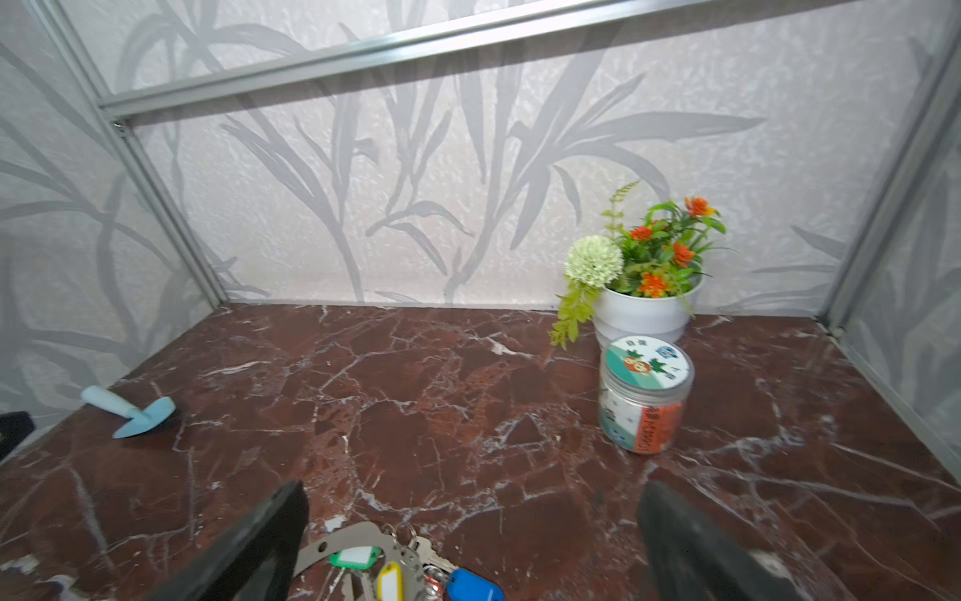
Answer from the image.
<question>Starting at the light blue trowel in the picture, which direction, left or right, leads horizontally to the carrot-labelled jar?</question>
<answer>right</answer>
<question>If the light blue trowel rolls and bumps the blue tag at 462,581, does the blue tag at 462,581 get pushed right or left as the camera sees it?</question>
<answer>right</answer>
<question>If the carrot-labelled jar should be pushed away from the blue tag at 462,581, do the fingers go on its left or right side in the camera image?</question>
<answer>left</answer>
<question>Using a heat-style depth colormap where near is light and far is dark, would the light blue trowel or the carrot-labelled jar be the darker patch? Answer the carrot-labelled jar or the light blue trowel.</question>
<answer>the light blue trowel</answer>
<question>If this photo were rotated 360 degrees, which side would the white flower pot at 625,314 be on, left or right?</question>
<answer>right</answer>
